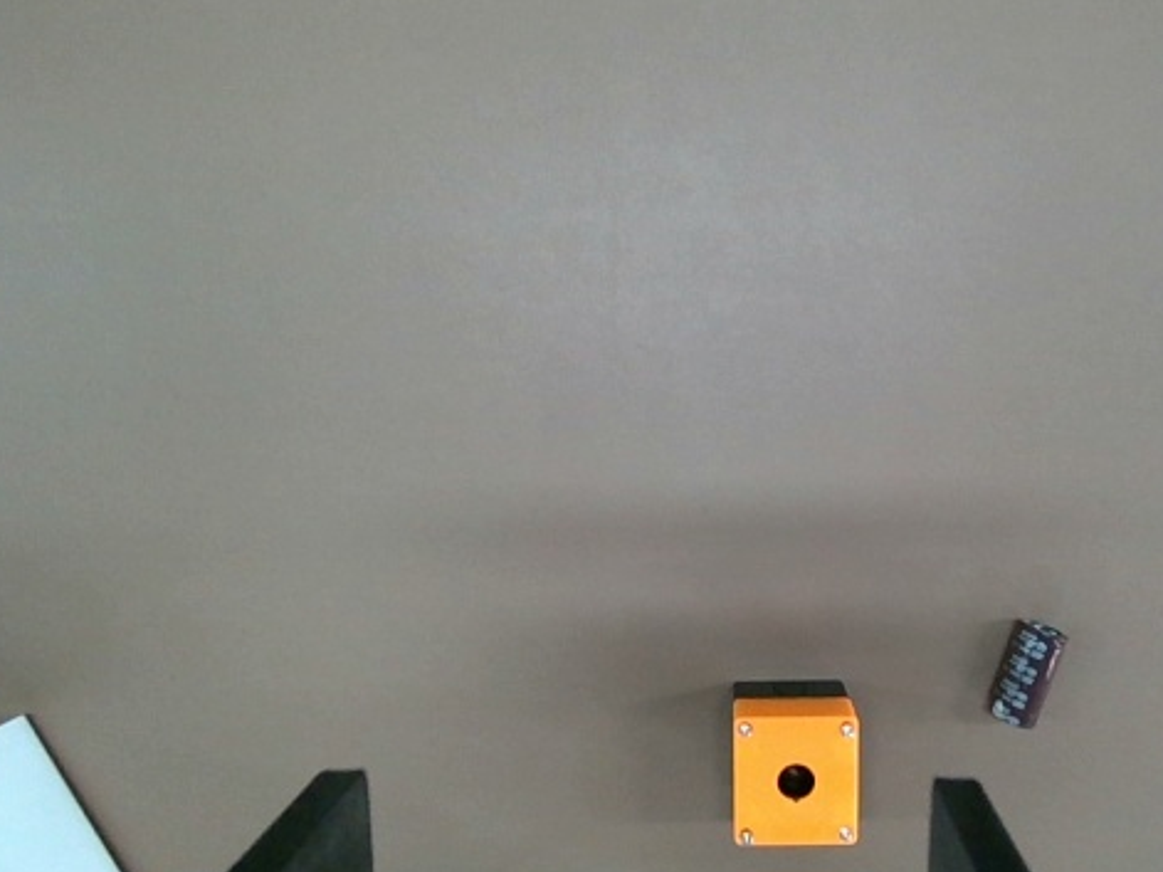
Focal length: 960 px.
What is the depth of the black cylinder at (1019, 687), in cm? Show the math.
Real span ≈ 6.4 cm
Edges: (1007, 722), (1043, 624)
Span in the image = √((1043 - 1007)² + (722 - 624)²) = 104 px
Depth = focal length · real span / span in the image = 960 · 6.4 / 104 = 59.1 cm
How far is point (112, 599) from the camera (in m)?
0.604
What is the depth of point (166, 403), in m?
0.590
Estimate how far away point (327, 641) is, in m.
0.607
